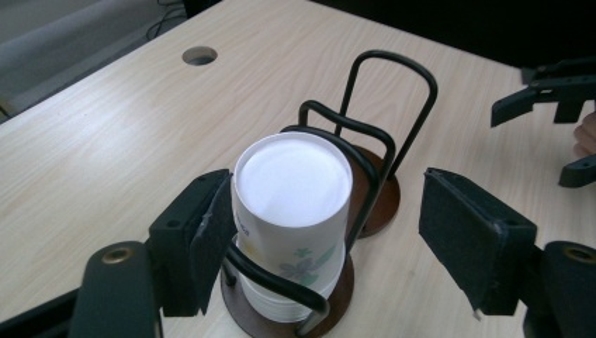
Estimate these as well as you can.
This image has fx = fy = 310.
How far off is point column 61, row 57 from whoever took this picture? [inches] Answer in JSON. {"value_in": 54.1}
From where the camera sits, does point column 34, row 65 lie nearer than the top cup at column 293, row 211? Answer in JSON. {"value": false}
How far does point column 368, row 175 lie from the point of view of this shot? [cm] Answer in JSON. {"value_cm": 16.8}
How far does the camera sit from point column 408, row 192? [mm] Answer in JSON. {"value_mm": 312}
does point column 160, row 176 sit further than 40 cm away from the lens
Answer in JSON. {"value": false}
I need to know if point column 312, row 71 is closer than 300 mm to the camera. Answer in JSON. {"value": false}
